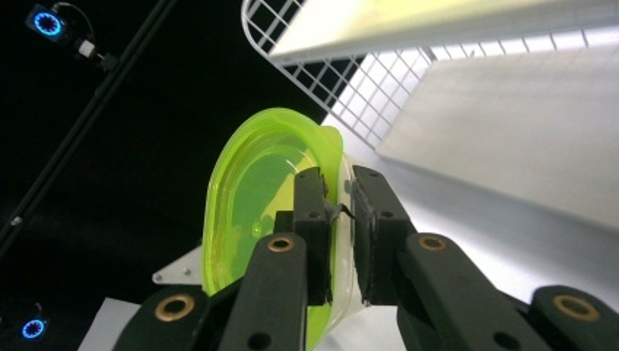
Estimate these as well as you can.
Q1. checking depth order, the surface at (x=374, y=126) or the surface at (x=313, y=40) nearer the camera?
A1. the surface at (x=313, y=40)

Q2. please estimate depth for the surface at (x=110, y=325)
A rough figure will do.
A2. 1140 mm

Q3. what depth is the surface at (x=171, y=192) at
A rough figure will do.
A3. 1186 mm

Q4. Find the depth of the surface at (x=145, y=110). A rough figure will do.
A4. 1071 mm

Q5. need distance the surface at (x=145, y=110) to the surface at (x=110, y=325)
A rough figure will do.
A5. 783 mm

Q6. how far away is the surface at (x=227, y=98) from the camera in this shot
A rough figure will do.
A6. 1204 mm

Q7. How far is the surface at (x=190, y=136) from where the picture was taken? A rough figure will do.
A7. 1176 mm

